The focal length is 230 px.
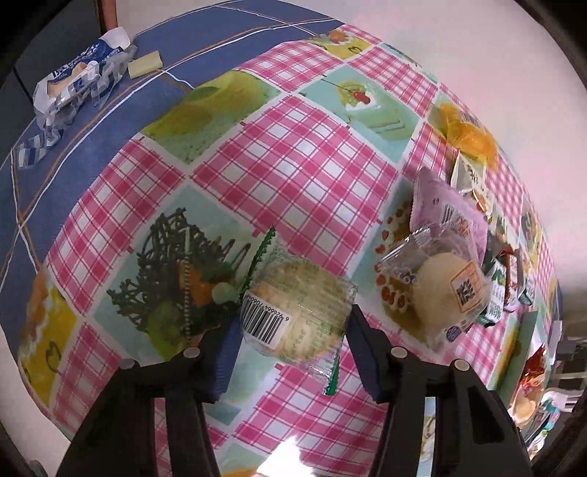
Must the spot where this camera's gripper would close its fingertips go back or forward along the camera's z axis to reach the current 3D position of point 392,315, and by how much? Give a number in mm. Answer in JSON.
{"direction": "forward", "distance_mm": 19}

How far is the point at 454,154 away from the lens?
216 mm

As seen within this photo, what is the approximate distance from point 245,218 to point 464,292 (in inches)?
6.01

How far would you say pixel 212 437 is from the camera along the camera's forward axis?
0.104 metres

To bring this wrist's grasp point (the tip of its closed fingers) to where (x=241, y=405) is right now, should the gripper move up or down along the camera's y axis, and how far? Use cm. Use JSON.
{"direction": "down", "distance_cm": 6.2}

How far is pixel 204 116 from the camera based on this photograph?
14.9 cm

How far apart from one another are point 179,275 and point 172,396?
8.6 centimetres

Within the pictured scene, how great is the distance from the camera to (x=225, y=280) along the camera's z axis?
13.0cm

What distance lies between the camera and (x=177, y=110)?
0.478 ft

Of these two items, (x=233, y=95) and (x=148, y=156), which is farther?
(x=233, y=95)

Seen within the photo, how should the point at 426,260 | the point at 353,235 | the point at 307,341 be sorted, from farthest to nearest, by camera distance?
the point at 353,235, the point at 426,260, the point at 307,341

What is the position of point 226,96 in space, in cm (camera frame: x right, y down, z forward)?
(-5.8, -13.7, 15.8)

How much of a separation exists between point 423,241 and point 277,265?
0.324 feet

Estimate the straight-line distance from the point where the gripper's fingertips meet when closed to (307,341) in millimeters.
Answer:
34

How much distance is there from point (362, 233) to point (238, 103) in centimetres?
14.9

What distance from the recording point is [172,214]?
130 mm

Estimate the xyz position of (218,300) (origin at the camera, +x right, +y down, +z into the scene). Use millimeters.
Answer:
(-44, 29, 127)

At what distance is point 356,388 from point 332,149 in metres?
0.182

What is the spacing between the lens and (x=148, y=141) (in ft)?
0.442

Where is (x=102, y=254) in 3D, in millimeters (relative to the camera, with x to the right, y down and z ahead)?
(-128, 1, 112)

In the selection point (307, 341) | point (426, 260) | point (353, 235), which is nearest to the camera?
point (307, 341)

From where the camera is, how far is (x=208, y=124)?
14.8 cm

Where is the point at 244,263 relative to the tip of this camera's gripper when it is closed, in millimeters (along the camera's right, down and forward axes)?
(-29, -28, 4)

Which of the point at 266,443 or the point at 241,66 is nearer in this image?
the point at 266,443

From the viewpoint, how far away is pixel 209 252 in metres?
0.131

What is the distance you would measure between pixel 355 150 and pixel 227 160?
0.347 ft
